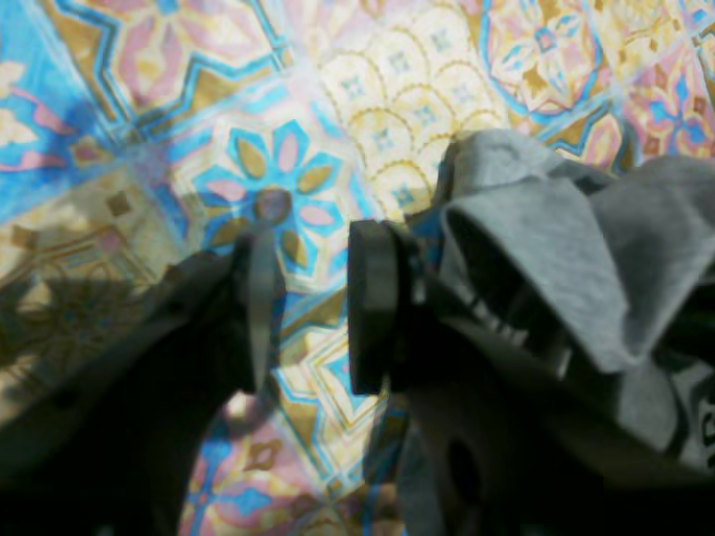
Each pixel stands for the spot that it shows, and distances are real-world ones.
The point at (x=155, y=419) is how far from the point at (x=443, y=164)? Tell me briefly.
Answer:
Close to 0.182 metres.
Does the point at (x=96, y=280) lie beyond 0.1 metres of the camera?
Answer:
Yes
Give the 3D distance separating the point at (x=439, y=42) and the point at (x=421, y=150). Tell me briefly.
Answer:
Just about 0.055 metres.
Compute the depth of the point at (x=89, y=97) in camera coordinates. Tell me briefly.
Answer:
0.145 metres, roughly.
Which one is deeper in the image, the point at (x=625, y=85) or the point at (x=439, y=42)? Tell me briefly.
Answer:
Looks like the point at (x=625, y=85).
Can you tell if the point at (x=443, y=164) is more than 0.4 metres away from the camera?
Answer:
No
